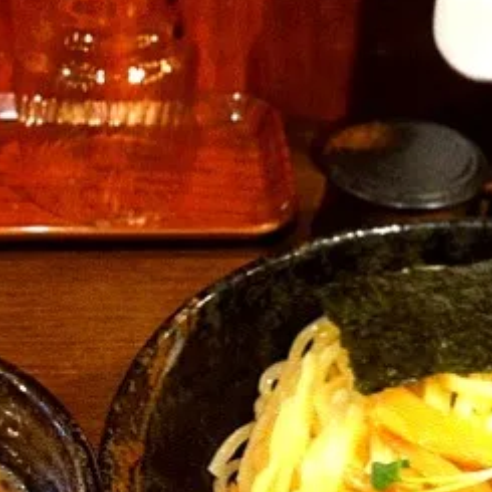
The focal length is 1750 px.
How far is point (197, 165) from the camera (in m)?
0.880
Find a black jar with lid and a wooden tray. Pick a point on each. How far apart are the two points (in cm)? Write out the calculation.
Black jar with lid: at (398, 175), depth ≈ 78.7 cm
Wooden tray: at (7, 203), depth ≈ 85.0 cm
Difference across the image ≈ 18.2 cm
Depth difference = 85.0 - 78.7 = 6.3 cm
Straight-line distance = √(difference across the image² + depth difference²) = √(18.2² + 6.3²) = 19.3 cm
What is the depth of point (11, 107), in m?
0.910
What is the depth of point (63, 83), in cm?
86.8
